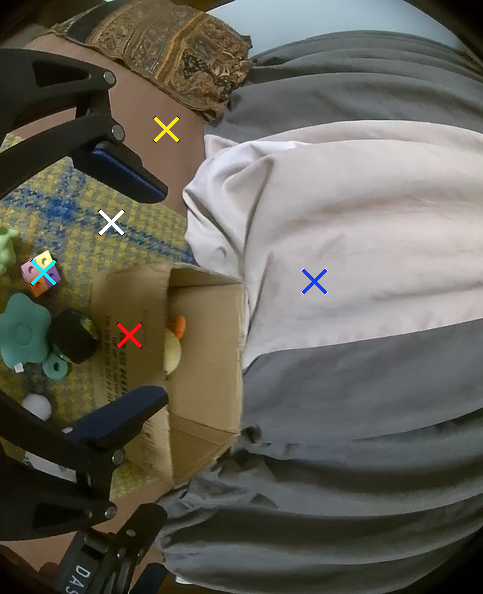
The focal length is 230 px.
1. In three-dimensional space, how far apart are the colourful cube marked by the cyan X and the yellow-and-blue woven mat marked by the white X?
0.135 metres
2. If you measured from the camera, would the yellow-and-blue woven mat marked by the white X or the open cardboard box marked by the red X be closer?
the open cardboard box
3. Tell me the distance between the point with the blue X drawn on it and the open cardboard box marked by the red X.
0.295 metres
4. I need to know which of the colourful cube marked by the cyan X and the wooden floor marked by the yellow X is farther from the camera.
the wooden floor
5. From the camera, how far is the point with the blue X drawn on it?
0.366 metres
